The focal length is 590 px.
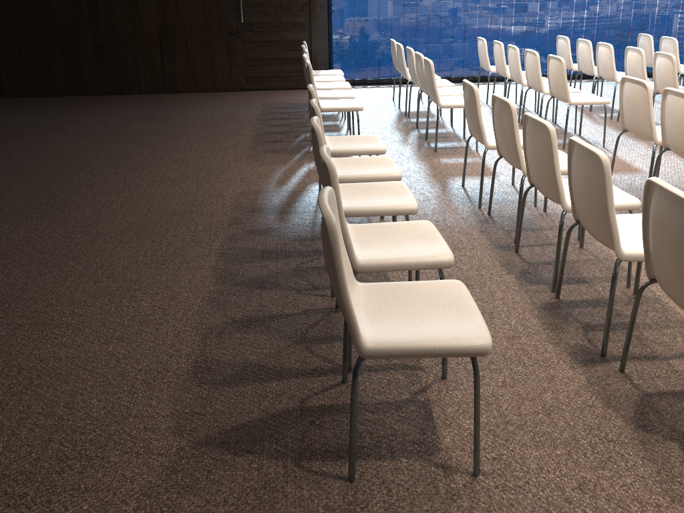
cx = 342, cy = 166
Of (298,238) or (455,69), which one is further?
(455,69)

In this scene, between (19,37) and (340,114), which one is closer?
(340,114)

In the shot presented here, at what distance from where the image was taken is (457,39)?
32.2 feet

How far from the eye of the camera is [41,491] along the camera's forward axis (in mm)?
1897

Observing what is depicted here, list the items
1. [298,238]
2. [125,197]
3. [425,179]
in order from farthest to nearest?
[425,179] > [125,197] > [298,238]

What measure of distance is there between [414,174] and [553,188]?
2134mm

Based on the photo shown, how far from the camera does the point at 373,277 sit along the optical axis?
10.7 ft

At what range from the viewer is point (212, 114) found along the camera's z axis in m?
7.79

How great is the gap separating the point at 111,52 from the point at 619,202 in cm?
828

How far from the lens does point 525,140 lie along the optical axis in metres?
3.30

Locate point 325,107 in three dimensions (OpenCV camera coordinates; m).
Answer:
(-0.16, -0.57, 5.64)

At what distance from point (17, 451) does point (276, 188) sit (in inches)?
115

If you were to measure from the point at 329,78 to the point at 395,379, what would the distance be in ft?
18.4

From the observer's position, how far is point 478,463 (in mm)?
1910

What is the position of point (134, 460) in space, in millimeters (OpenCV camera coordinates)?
(-714, 1014, 2016)

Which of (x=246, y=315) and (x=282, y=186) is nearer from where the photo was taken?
(x=246, y=315)

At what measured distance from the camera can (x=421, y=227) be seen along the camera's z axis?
108 inches

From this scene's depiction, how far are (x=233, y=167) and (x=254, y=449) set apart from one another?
11.7ft

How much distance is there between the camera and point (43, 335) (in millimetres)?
2769

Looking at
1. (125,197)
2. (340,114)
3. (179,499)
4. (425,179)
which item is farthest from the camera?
(340,114)

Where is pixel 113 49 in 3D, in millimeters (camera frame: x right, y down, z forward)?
(-3601, -1836, 9241)

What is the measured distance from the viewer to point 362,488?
6.19ft

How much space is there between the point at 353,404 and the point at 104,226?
2.82m
